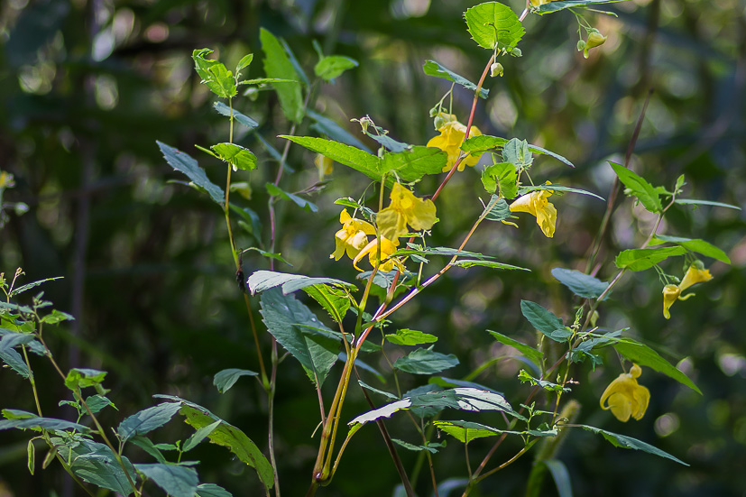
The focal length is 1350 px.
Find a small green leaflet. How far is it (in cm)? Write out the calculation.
Pixel: (632, 444)
Edges: (576, 425), (687, 464)
Span in pixels = sqrt((687 - 576)^2 + (464 - 425)^2) = 118 px
True span: about 6.0 cm
Depth = focal length * true span / span in pixels = 1350 * 6.0 / 118 = 68.6 cm
